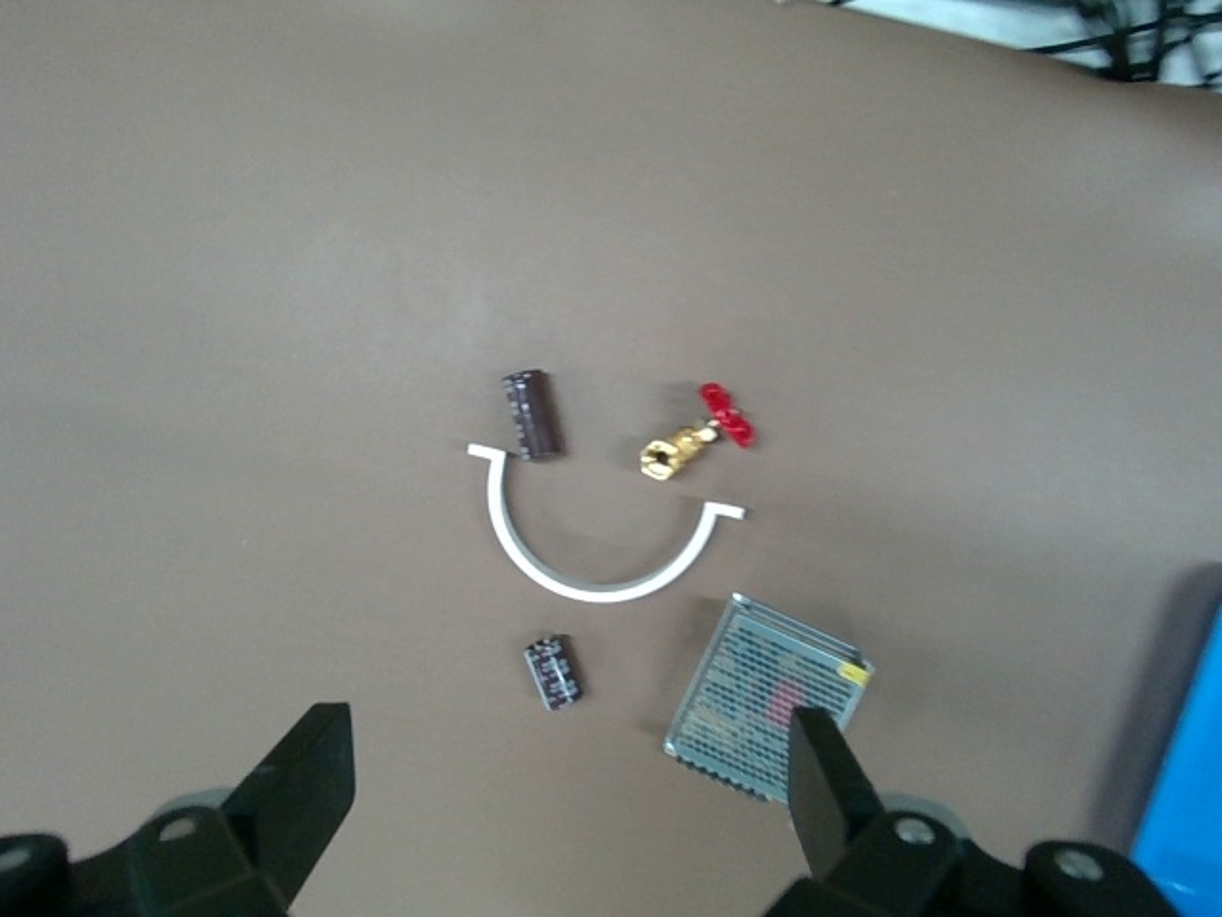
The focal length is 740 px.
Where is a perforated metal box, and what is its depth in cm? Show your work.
Location: (766, 667)
Edge pixels: (731, 784), (806, 626)
Size in pixels = sqrt((806 - 731)^2 + (784 - 626)^2) = 175 px
Actual size: about 12.5 cm
Depth = focal length * actual size / size in pixels = 740 * 12.5 / 175 = 52.9 cm
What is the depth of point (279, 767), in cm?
12.4
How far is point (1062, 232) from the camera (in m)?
0.511
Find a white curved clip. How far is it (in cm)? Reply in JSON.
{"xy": [608, 593], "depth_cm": 53.1}
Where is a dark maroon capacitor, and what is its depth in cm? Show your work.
Location: (527, 390)
Edge pixels: (523, 371), (543, 456)
Size in pixels = sqrt((543 - 523)^2 + (456 - 371)^2) = 87 px
Actual size: about 6.1 cm
Depth = focal length * actual size / size in pixels = 740 * 6.1 / 87 = 51.9 cm
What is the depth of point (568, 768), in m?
0.562
